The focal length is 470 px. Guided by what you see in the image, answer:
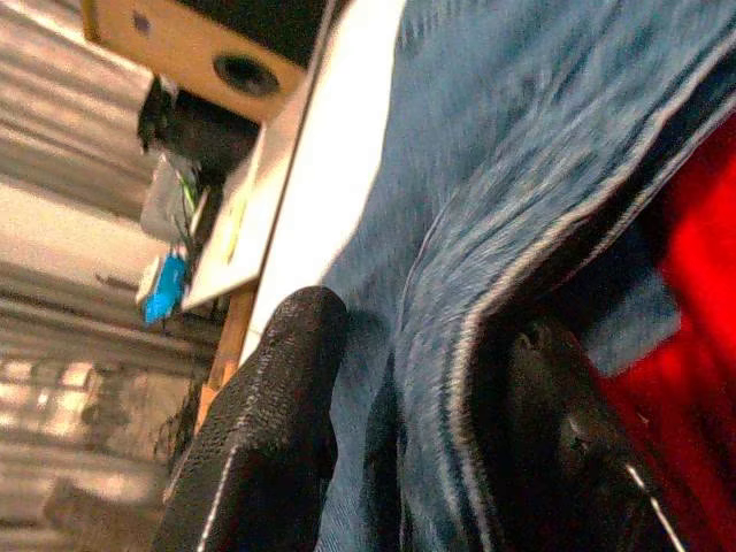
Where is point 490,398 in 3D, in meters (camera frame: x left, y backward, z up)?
(-0.019, -0.075, -0.019)

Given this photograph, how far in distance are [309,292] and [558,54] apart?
0.094m

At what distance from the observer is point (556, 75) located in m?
0.120

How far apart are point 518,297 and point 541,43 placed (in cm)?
9.1

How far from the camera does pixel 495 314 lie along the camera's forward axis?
74 millimetres

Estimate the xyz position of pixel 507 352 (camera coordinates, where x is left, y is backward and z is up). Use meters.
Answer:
(-0.023, -0.077, -0.012)

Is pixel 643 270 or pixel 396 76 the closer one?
pixel 643 270

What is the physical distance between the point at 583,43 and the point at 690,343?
80 mm

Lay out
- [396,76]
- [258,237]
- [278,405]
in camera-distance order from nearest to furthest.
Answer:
[278,405] → [396,76] → [258,237]

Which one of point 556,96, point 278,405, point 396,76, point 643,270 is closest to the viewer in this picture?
point 278,405

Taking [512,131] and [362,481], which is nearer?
[362,481]

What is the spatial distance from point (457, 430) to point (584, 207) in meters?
0.041

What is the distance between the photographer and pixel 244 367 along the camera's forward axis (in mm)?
71

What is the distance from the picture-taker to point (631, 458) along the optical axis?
0.188ft

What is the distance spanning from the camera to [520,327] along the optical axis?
0.074m

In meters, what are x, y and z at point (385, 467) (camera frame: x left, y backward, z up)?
(-0.003, -0.091, -0.036)

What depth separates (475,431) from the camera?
0.238ft

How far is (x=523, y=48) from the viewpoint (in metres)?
0.134

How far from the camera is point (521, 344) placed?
0.073 meters

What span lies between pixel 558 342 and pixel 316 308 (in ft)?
0.133

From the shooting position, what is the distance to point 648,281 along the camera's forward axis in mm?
94

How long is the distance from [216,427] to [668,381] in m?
0.085

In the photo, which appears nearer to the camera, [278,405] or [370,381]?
[278,405]
